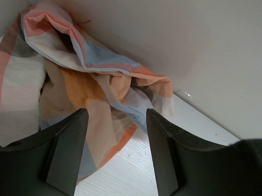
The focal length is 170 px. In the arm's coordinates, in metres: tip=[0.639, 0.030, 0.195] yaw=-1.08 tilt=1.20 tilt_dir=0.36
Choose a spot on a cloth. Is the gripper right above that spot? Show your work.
Cloth: pixel (69, 82)
Going straight down, the gripper lands at: (95, 124)
Error right in the picture ≈ -0.041 m
Error up in the picture ≈ 0.062 m
Picture right, in the arm's axes = (cos(yaw), sin(yaw)) = (cos(-1.08), sin(-1.08)) = (0.471, -0.882)
Picture up, in the arm's axes = (-sin(yaw), cos(yaw)) = (0.882, 0.471)
Move = error right · picture right + error up · picture up = -0.041 · (0.471, -0.882) + 0.062 · (0.882, 0.471) = (0.035, 0.065) m
New position = tip + move = (0.639, 0.030) + (0.035, 0.065) = (0.674, 0.095) m
Length of the move = √(0.035² + 0.065²) = 0.074 m
Lined up (within 0.02 m)? 0.074 ≥ 0.02, so no
